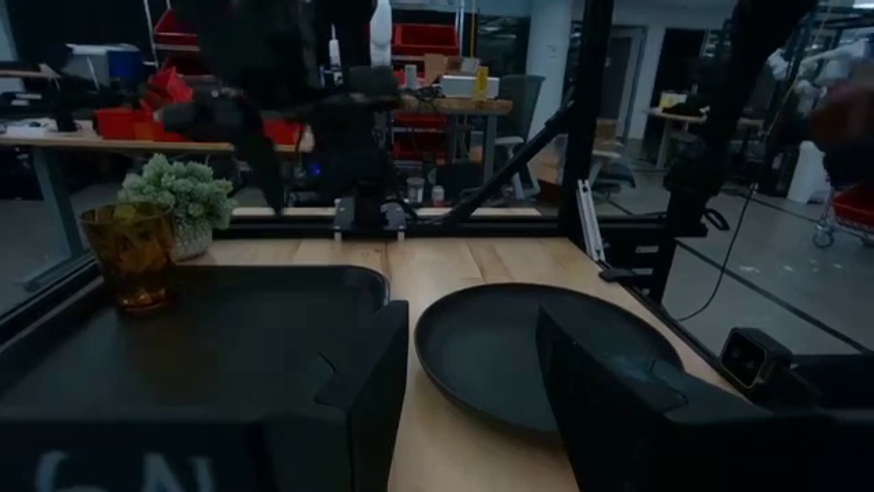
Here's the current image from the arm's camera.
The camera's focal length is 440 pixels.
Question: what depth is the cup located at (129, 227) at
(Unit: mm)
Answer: approx. 475 millimetres

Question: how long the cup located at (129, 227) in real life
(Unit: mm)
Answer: approx. 135 millimetres

